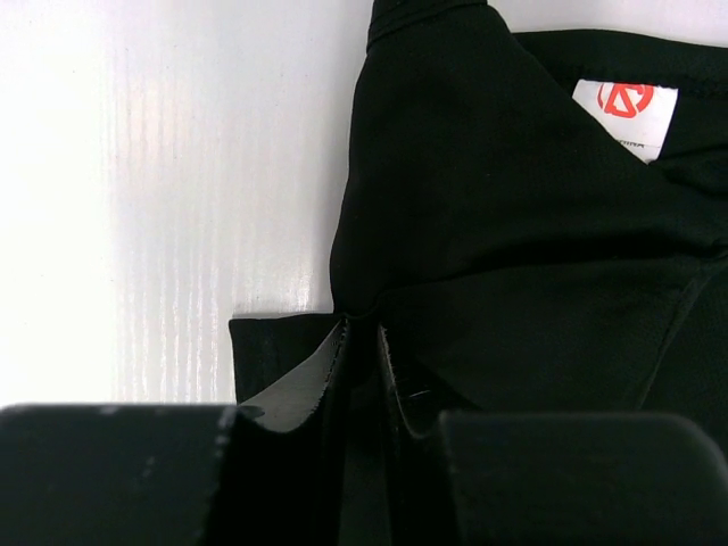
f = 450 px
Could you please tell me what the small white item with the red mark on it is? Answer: It is a label sewn into a garment.
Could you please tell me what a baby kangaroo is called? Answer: A joey
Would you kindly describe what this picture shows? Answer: A gripper with two dark fingers is at a piece of black clothing with a white and red label, lying on a pale surface.
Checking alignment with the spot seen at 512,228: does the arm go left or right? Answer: right
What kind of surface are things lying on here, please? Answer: A smooth, pale surface
